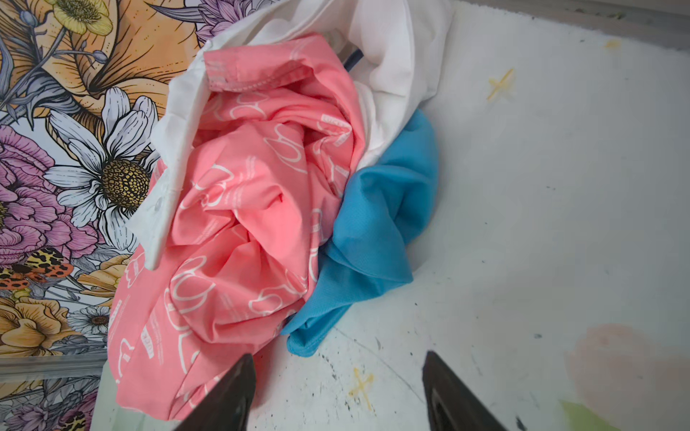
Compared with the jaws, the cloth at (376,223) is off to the right.
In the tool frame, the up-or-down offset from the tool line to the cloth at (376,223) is 2.2 cm up.
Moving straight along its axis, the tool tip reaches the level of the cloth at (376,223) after 7.4 cm.
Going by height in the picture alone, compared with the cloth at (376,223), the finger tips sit lower.
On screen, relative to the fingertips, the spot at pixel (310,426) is lower.
